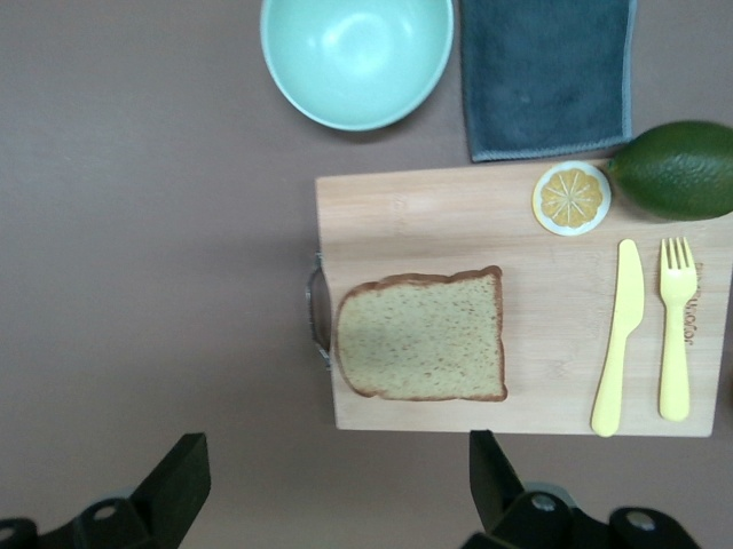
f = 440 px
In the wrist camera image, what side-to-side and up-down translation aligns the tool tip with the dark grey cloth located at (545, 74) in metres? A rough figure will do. right: 0.15 metres; up: 0.19 metres
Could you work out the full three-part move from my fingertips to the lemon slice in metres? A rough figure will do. right: 0.17 metres; up: 0.10 metres; forward: 0.19 metres
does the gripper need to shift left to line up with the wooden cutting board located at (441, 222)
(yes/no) no
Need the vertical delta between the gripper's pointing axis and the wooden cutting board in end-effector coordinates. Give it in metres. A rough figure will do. up: 0.08 metres
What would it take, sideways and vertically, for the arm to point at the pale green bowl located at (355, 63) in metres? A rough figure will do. right: 0.00 metres; up: 0.20 metres
